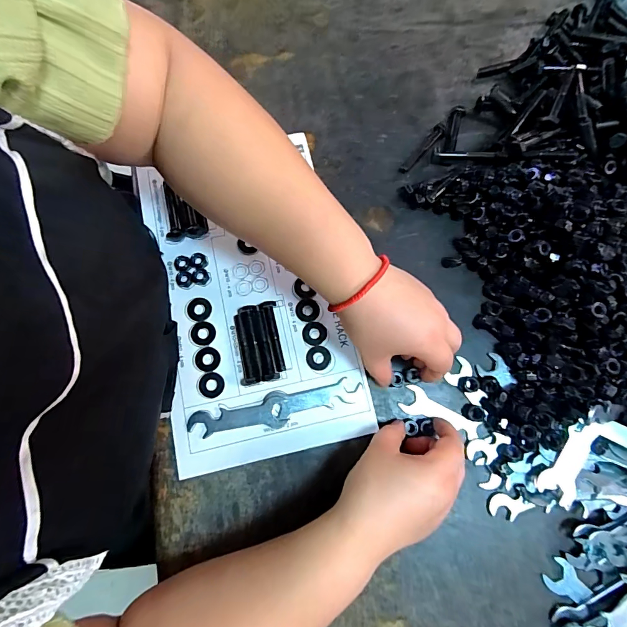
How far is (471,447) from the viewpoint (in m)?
0.368

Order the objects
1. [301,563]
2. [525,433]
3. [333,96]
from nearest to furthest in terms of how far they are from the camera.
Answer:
[301,563] → [525,433] → [333,96]

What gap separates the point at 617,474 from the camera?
35.5 cm

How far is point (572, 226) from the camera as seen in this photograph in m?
0.364

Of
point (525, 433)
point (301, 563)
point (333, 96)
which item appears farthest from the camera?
point (333, 96)

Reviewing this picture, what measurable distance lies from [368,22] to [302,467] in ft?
1.754

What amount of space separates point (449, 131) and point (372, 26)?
0.179 meters

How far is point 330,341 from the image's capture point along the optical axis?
0.381 meters

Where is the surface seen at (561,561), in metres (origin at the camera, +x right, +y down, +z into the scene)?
(0.224, 0.226, 0.348)

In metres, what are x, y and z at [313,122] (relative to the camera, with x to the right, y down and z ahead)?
(-0.001, -0.222, 0.437)

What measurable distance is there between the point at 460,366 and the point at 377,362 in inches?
4.19

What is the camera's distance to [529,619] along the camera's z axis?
1.116 ft

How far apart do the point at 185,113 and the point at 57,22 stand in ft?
0.254

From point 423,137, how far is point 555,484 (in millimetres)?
380

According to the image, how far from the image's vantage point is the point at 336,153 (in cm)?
43.5

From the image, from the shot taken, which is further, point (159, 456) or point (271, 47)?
point (271, 47)

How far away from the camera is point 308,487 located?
355 millimetres

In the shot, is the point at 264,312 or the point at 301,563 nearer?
the point at 301,563

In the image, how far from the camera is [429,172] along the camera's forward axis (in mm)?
430

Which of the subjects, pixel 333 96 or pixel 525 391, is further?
pixel 333 96

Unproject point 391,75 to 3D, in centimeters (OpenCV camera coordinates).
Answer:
(9.5, -29.1, 46.1)

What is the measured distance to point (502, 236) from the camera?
1.267 feet

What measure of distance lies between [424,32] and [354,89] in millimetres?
128
